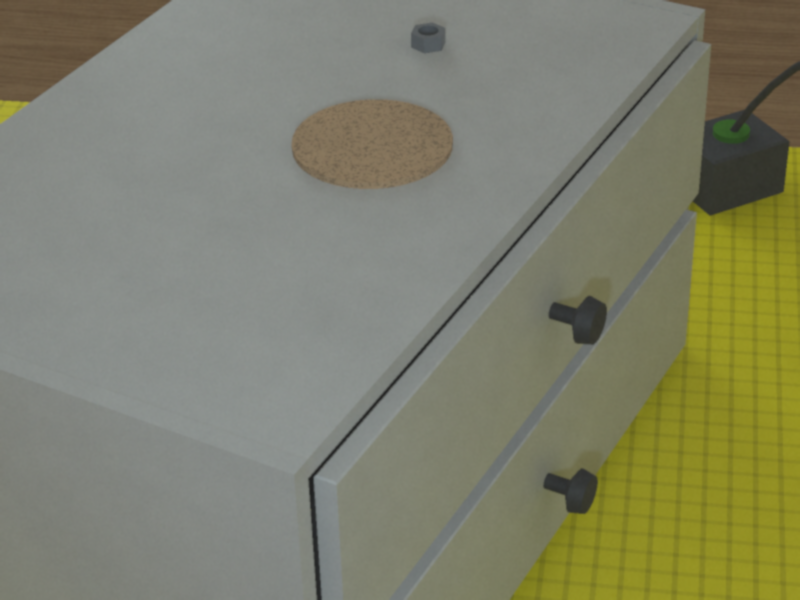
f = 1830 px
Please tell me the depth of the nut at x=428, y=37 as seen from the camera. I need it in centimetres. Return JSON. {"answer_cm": 111.9}
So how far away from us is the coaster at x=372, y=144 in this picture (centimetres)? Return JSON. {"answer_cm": 103.1}
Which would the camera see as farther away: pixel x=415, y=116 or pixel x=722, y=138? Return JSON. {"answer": "pixel x=722, y=138"}
